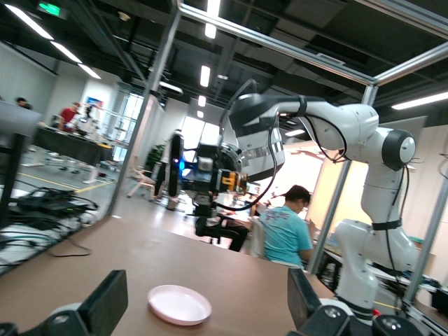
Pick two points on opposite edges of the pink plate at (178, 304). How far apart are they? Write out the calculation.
True size ≈ 18.8 cm
Opposite edges: (148, 305), (211, 305)
Apparent size = 211 − 148 = 63 px
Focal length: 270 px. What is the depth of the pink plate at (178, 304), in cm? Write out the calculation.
Depth = focal length × true size ÷ apparent size = 270 × 18.8 ÷ 63 = 80.6 cm
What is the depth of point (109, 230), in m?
1.230
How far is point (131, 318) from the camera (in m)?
0.674
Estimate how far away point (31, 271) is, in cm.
73.5
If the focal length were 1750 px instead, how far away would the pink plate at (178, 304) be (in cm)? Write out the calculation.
Depth = focal length × true size ÷ apparent size = 1750 × 18.8 ÷ 63 = 522.2 cm
